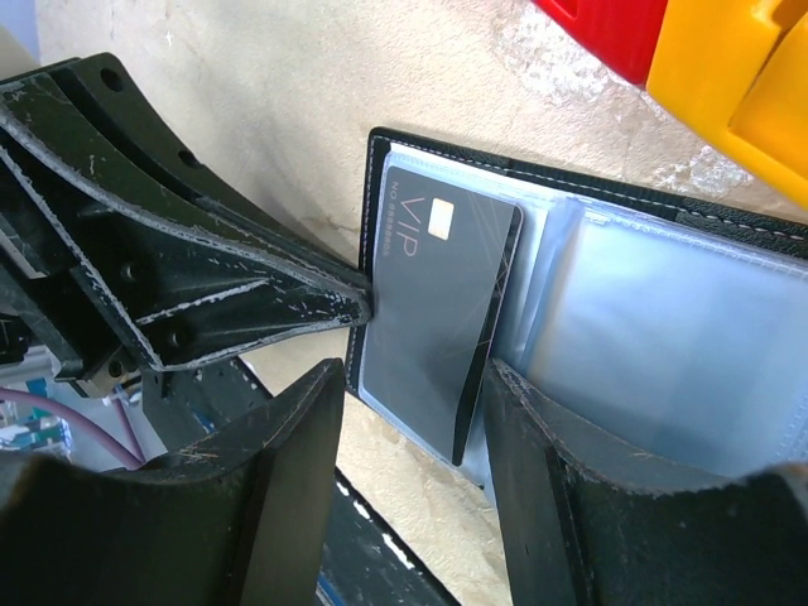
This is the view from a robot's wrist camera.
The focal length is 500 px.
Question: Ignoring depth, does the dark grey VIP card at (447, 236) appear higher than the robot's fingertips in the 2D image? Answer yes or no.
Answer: Yes.

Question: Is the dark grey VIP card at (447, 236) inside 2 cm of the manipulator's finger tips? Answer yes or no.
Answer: No.

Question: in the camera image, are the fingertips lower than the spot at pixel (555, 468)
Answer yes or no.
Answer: No.

